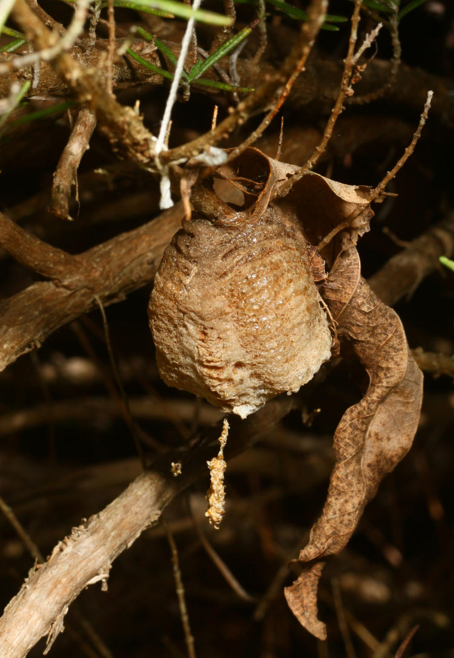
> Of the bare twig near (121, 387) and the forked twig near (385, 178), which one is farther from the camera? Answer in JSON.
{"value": "bare twig"}
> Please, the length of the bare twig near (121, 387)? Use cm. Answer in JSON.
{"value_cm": 2.8}
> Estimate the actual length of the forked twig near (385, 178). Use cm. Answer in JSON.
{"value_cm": 2.3}
